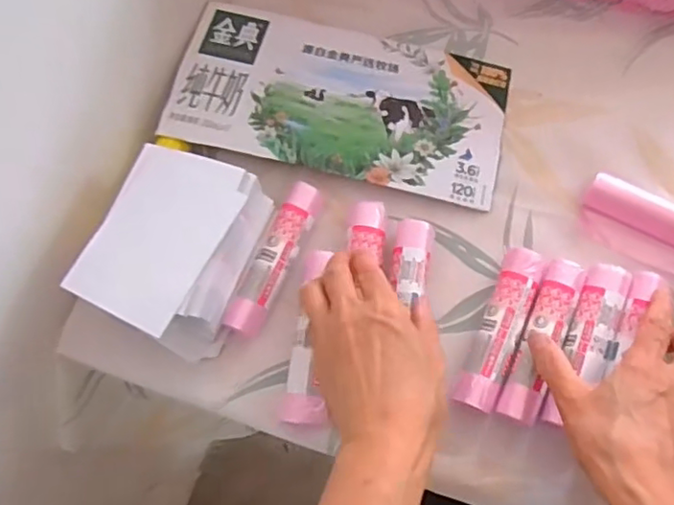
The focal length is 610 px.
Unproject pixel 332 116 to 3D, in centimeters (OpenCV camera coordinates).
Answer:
(-0.3, -11.1, 49.3)

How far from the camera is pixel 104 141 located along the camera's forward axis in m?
0.46

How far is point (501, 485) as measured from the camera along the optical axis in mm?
401

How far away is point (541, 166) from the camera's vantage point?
480 millimetres

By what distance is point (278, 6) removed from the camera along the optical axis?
548mm

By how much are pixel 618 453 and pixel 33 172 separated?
1.295 ft

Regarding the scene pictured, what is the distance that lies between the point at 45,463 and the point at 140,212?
0.775 ft

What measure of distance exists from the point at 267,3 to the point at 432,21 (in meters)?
0.15

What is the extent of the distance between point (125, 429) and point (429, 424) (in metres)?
0.38

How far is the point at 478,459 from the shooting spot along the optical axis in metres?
0.41

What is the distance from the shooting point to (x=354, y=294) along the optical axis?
38.0 centimetres

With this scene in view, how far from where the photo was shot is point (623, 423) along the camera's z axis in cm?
33.6

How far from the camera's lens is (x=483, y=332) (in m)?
0.43

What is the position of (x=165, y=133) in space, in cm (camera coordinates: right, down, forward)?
(-13.3, -9.4, 48.7)

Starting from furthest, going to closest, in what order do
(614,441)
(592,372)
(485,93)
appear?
(485,93) → (592,372) → (614,441)

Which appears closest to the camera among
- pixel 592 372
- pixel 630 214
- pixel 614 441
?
pixel 614 441

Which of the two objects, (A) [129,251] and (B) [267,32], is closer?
(A) [129,251]

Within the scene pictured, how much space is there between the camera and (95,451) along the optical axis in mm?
582

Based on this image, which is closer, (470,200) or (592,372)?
(592,372)

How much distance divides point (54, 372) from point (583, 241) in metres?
0.41

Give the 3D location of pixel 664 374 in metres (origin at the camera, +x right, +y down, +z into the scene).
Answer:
(0.198, 0.073, 0.359)

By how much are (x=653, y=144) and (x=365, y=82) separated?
24.2cm
